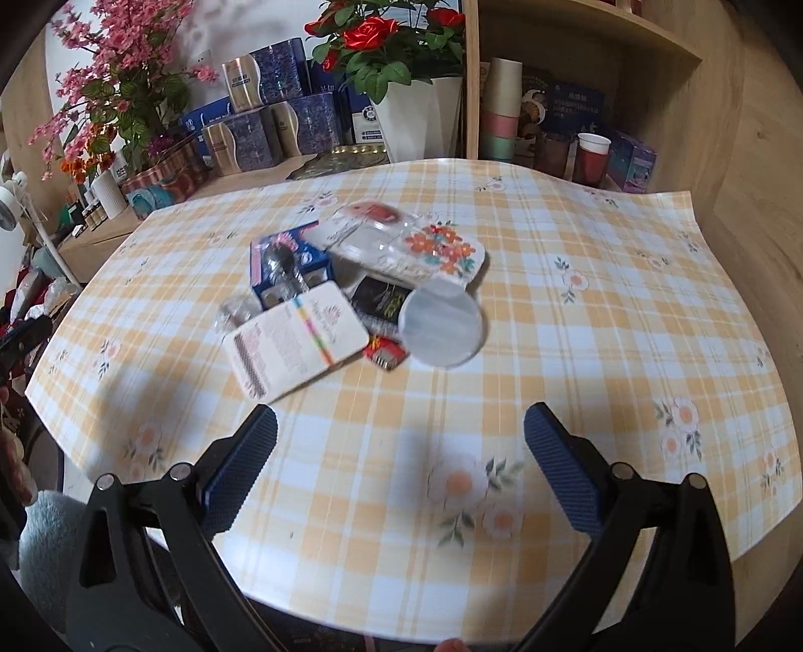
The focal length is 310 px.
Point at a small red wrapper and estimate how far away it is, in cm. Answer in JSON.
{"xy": [384, 351], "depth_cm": 23.9}
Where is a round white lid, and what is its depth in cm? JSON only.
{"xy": [442, 324], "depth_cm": 23.2}
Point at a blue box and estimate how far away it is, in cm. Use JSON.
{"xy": [313, 257], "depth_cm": 27.3}
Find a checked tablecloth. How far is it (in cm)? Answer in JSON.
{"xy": [577, 351], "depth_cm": 23.3}
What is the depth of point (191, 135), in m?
0.62
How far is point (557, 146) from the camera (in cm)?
46.6
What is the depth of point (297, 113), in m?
0.60
